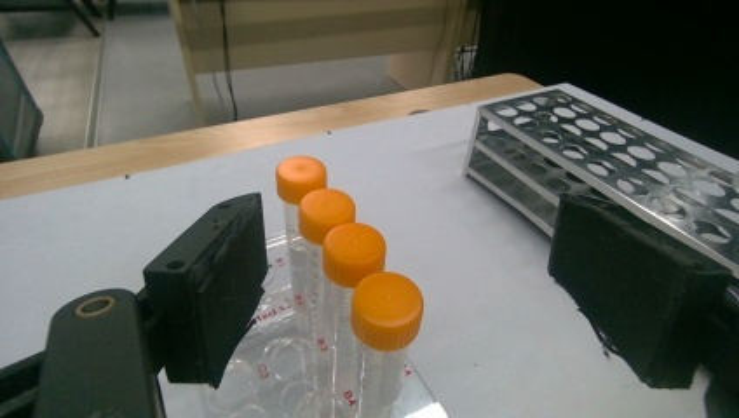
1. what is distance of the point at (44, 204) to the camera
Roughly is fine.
roughly 12 inches
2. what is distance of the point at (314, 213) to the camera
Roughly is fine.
roughly 5 inches
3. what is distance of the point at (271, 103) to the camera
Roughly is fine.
roughly 75 inches
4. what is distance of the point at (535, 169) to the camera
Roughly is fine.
roughly 12 inches
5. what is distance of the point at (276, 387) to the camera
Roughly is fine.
roughly 5 inches
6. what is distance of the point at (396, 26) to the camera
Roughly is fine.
roughly 62 inches
